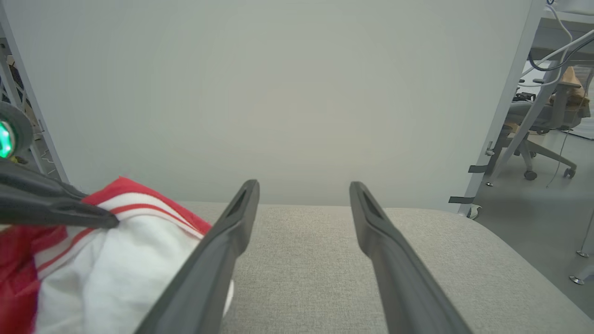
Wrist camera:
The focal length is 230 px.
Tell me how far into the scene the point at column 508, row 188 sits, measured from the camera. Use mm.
Its depth is about 1372 millimetres.
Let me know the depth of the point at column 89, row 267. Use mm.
I'd estimate 121 millimetres.
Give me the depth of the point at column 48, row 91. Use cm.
Close to 57.0 centimetres.
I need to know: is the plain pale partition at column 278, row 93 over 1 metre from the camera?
No
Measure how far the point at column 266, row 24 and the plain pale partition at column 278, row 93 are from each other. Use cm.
About 14.0 centimetres, straight-line.
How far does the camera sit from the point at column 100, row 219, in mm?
Around 131 millimetres.
